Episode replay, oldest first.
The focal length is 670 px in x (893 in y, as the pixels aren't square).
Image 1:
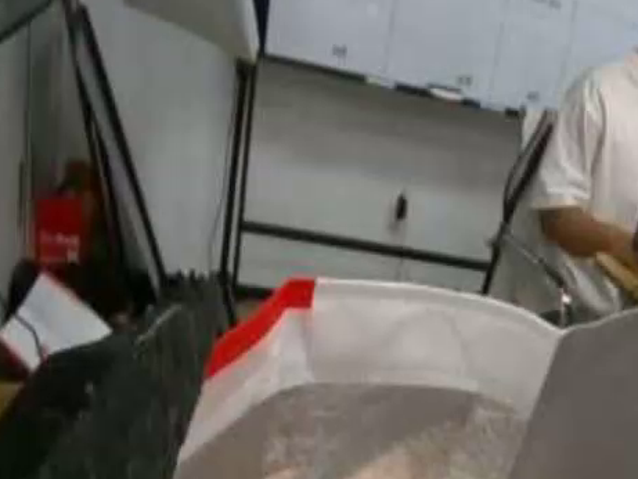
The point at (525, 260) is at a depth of 6 feet.
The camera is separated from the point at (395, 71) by 9 feet.
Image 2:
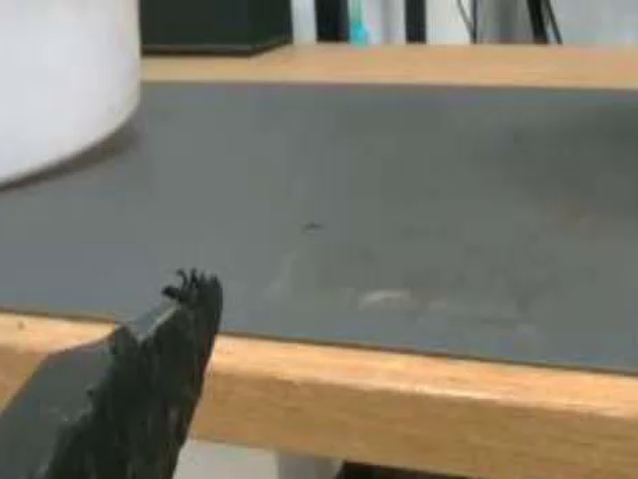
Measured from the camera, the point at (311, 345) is 1 foot away.
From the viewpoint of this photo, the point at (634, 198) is 1 foot away.
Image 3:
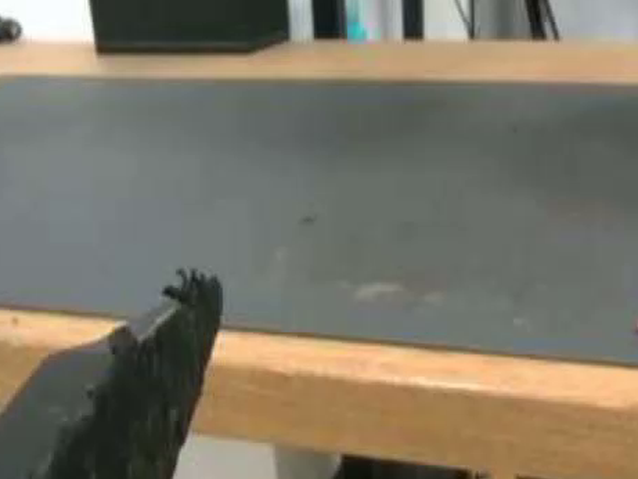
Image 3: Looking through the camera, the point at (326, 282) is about 1 foot away.
